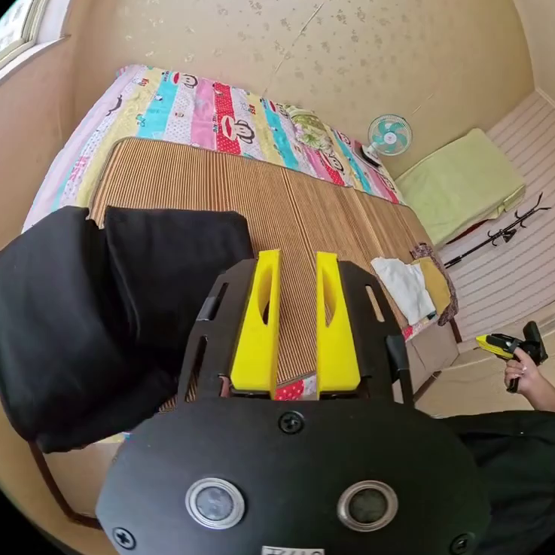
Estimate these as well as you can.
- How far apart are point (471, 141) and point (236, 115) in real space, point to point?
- That's roughly 105.5in.
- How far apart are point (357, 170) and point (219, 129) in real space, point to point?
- That's roughly 40.7in.
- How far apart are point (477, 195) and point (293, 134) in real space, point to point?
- That's roughly 86.2in.
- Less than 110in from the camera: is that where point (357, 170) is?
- yes
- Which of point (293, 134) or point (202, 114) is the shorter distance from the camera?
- point (202, 114)
